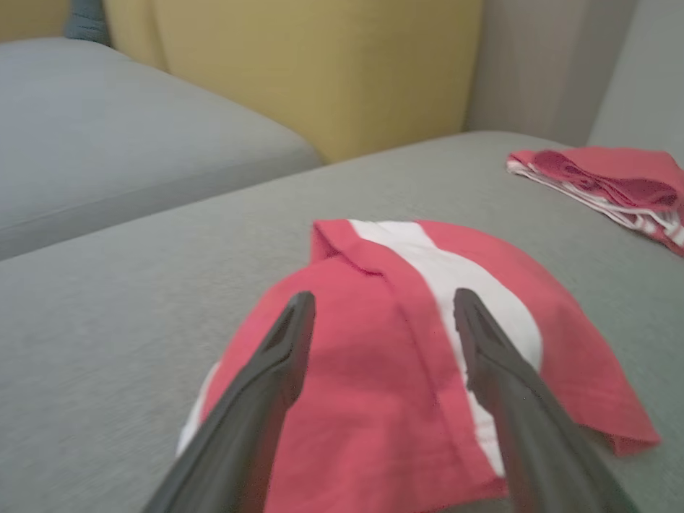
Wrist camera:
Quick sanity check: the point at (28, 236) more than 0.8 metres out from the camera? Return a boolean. false
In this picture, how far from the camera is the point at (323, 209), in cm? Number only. 34
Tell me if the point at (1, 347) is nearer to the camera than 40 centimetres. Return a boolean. true
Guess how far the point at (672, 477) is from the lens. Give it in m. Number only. 0.15
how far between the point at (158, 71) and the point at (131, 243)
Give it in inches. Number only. 42
